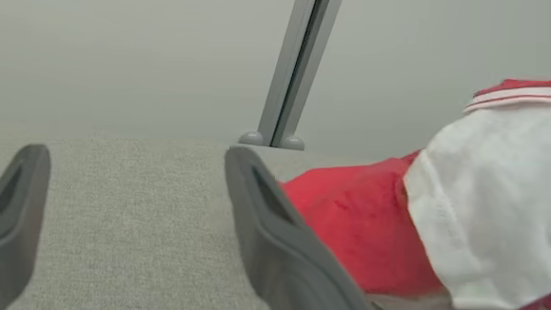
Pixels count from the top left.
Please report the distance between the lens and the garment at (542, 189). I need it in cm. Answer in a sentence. The distance between the lens and the garment at (542, 189) is 22.8 cm.
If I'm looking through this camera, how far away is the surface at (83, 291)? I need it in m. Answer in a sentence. The surface at (83, 291) appears at a camera distance of 0.243 m.
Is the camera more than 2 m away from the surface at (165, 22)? nope
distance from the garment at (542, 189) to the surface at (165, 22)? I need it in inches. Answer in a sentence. Measured point to point, the garment at (542, 189) and the surface at (165, 22) are 21.5 in apart.
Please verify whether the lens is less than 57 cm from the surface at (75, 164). yep
